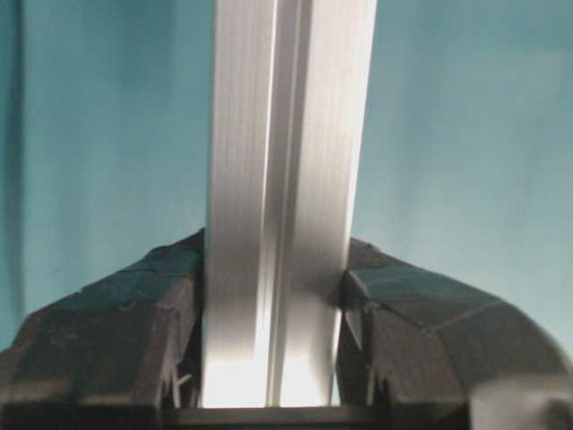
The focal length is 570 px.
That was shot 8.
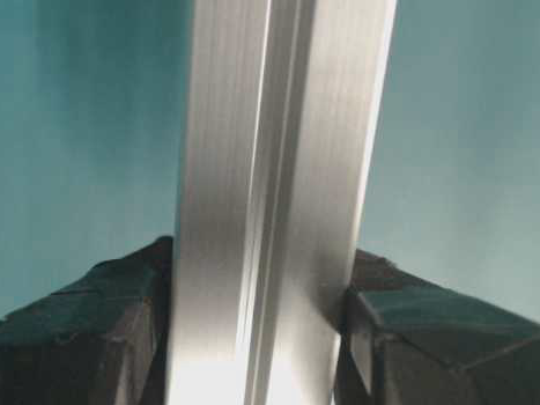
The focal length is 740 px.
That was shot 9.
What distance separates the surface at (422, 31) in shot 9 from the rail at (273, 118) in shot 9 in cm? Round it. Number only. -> 16
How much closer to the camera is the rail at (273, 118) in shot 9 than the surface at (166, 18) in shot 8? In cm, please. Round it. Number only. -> 23
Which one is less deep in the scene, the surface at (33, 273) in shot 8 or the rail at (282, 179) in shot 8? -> rail at (282, 179) in shot 8
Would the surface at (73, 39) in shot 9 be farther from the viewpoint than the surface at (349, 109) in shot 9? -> yes
